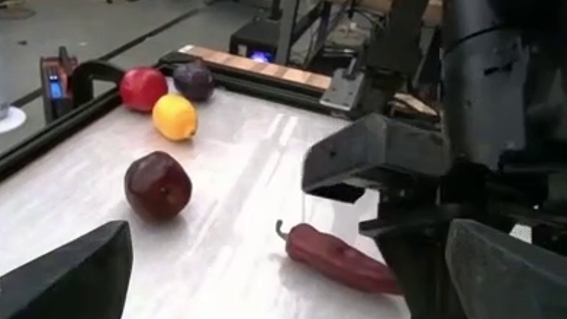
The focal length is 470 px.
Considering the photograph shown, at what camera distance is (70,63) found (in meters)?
1.908

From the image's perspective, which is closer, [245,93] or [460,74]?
[460,74]

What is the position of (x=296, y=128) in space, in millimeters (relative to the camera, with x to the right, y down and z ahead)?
(18, -47, 715)

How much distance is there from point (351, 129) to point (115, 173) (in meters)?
0.416

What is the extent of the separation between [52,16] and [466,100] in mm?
3997

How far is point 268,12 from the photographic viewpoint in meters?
4.622

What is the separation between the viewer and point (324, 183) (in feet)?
0.634

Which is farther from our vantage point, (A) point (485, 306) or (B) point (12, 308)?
(A) point (485, 306)

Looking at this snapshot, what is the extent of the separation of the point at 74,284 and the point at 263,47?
2.345m

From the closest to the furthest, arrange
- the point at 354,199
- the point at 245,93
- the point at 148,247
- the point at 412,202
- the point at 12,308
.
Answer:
the point at 12,308 → the point at 412,202 → the point at 354,199 → the point at 148,247 → the point at 245,93

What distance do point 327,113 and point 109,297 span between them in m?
0.699

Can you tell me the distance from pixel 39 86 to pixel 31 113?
1.123 feet

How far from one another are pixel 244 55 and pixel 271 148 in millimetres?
1814

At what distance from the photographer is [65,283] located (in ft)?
0.240

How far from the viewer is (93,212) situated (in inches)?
18.43

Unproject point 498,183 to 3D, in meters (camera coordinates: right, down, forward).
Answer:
(0.083, 0.009, 0.189)

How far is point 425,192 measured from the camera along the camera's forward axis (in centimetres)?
18.6

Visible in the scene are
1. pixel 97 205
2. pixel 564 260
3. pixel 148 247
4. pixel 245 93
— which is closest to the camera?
pixel 564 260

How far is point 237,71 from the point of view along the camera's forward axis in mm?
852

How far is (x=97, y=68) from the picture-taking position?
704 millimetres

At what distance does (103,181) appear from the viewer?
515mm

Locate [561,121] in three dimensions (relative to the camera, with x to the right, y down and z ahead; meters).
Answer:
(0.106, -0.015, 0.187)
